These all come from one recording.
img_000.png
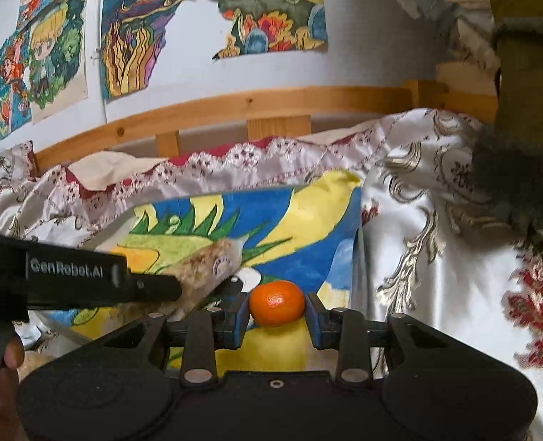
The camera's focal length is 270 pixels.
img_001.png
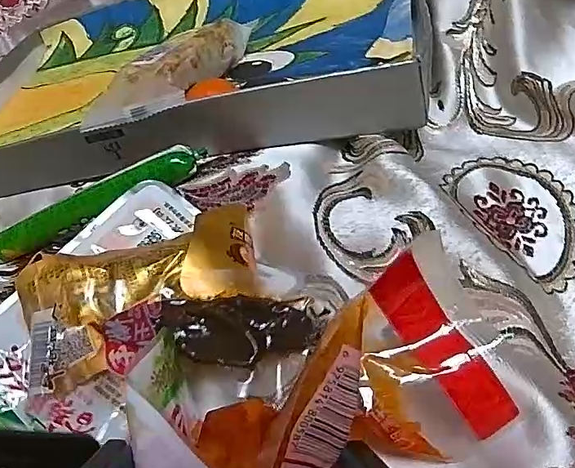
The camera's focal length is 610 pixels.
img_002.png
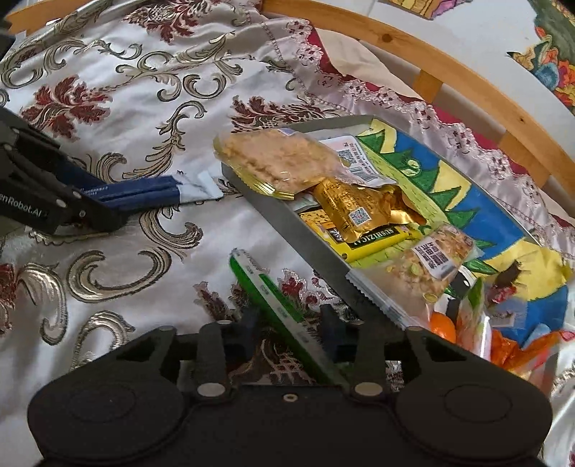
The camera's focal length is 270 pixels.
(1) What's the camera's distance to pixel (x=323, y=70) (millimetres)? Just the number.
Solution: 362
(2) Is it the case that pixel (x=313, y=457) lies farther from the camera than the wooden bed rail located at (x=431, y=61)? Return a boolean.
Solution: False
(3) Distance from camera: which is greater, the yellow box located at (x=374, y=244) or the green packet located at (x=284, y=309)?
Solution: yellow box
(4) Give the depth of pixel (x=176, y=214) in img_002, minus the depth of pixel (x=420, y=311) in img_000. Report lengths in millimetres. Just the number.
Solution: 58
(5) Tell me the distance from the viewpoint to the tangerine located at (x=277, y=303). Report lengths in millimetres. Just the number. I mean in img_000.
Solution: 124
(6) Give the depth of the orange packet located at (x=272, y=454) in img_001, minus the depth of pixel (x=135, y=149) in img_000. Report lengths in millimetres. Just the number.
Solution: -383
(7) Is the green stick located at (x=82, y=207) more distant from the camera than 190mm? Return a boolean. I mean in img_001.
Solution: True
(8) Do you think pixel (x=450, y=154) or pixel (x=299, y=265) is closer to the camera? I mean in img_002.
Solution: pixel (x=299, y=265)
